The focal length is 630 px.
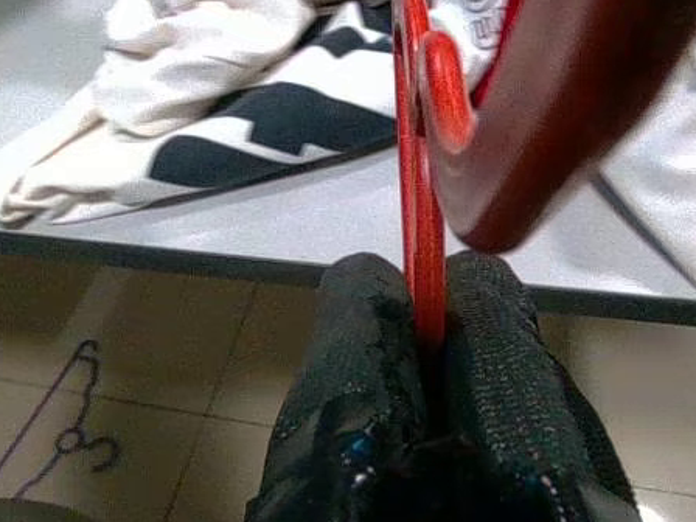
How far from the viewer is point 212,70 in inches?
10.24

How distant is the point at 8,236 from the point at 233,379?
0.775 m

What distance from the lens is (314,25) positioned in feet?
0.933

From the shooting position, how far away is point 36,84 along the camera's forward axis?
1.085ft

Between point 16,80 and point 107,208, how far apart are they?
0.128 m

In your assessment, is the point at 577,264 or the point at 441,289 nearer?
the point at 441,289

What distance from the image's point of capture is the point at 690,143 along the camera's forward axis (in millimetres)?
214

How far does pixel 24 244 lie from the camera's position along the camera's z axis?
25.8 centimetres

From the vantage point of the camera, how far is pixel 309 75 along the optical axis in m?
0.262

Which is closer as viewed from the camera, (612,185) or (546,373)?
(546,373)

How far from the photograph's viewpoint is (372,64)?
0.875ft

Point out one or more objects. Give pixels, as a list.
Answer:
- thin dark hanger (66,424)

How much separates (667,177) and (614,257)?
3.5 centimetres

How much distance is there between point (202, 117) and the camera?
0.270 m

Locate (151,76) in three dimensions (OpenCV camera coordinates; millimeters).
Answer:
(-83, -78, 265)

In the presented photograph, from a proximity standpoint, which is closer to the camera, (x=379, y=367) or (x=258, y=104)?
(x=379, y=367)

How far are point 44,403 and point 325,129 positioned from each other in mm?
912

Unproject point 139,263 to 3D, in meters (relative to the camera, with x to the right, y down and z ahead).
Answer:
(-0.084, 0.001, 0.255)
